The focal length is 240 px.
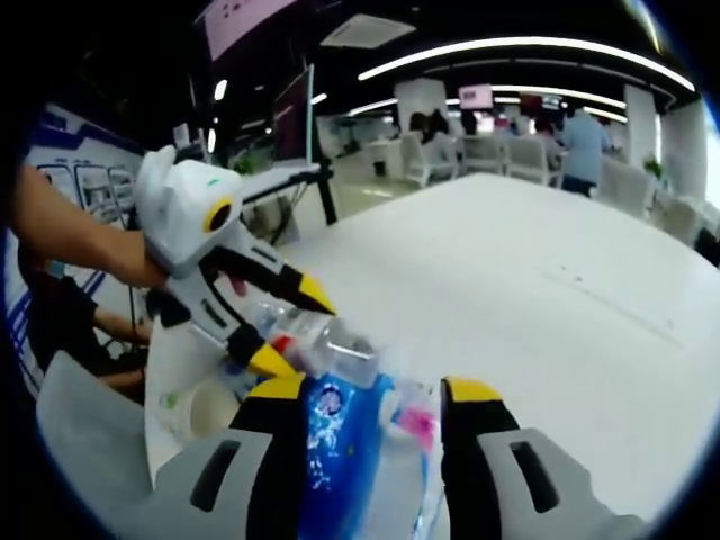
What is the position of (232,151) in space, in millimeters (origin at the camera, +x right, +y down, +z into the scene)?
(-2732, -2425, 3681)

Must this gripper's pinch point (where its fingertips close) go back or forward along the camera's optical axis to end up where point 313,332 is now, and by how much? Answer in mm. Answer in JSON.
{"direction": "forward", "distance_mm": 52}

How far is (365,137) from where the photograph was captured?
176.78 inches

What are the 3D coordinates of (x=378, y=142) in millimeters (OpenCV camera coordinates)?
(158, -2508, 4056)

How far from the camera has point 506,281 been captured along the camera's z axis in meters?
0.288

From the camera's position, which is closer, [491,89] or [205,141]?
[491,89]

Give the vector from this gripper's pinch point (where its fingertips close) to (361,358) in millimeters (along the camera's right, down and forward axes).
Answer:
(-18, 6, 38)

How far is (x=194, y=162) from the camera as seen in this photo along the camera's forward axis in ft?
0.384

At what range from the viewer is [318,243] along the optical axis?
0.488 m

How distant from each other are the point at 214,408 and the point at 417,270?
1.018 ft

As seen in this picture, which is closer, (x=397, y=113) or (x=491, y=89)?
(x=491, y=89)

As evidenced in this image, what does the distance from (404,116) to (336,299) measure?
5.138 m

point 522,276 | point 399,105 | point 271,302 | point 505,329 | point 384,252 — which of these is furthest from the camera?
point 399,105

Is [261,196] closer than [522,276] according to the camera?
No

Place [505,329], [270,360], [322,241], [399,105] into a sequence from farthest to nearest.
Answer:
1. [399,105]
2. [322,241]
3. [505,329]
4. [270,360]

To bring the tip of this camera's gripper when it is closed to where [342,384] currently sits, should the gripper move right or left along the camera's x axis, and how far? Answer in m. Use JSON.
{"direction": "left", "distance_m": 0.031}

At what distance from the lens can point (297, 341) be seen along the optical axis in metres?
0.176

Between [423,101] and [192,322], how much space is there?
530.5 cm

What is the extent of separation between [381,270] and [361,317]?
0.104m

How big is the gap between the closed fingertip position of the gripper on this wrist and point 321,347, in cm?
6.6

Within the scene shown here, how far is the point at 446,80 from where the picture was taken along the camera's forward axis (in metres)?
3.542

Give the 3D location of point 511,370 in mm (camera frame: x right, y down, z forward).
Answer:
(133, 91, 182)

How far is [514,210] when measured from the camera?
49.1 cm

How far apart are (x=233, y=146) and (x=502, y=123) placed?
471.8 centimetres

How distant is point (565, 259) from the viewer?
0.301 m

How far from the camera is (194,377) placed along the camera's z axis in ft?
0.729

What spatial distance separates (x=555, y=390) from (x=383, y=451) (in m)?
0.161
